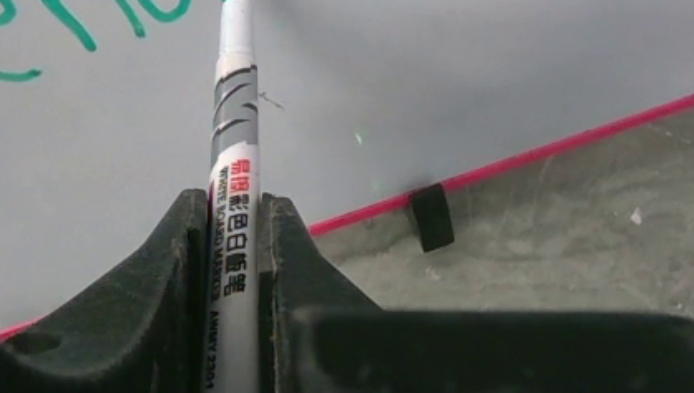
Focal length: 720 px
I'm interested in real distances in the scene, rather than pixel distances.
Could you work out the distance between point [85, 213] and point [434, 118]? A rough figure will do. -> 0.12 metres
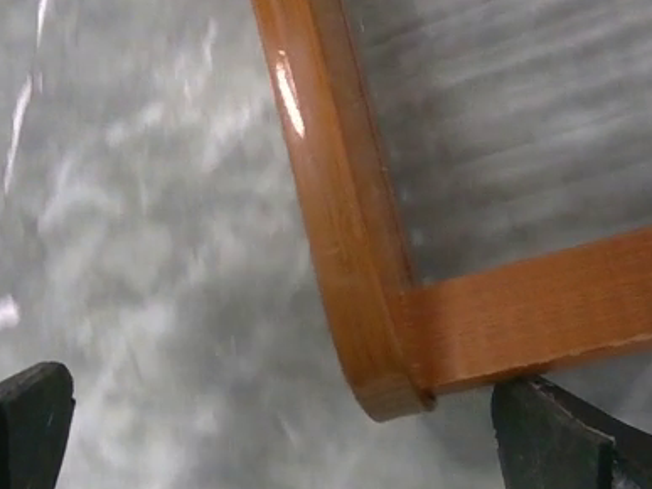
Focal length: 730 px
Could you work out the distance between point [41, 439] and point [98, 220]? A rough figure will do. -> 0.07 metres
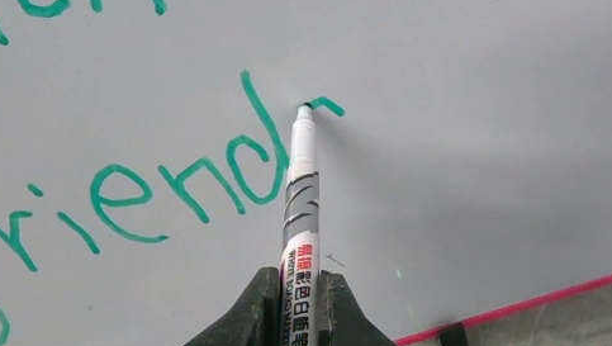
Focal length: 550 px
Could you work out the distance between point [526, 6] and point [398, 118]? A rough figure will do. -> 0.05 metres
